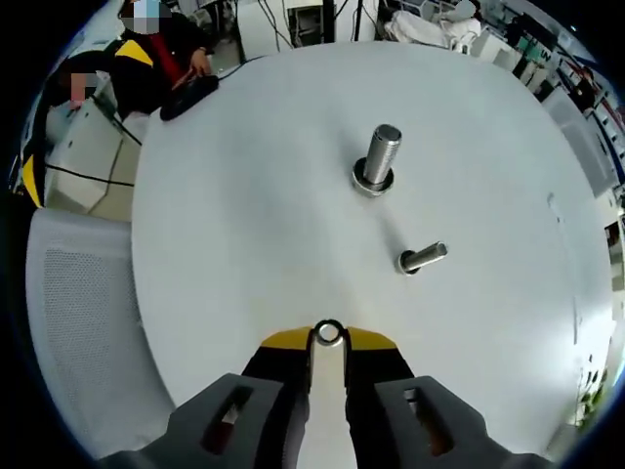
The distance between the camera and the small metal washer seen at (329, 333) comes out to 5.0 inches.
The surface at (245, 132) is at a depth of 8.0 inches.
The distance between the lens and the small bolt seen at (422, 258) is 4.9 inches.
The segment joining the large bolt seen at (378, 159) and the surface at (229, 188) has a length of 5.5 inches.
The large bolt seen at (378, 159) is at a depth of 5.2 inches.
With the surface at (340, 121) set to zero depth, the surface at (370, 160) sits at -2.5 inches.
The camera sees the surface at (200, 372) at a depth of 5.4 inches.
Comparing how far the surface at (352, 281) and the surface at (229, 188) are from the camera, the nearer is the surface at (352, 281).
